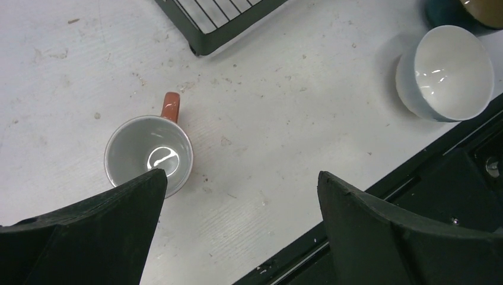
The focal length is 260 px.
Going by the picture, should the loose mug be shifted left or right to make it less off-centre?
right
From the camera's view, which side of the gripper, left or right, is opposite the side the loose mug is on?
right
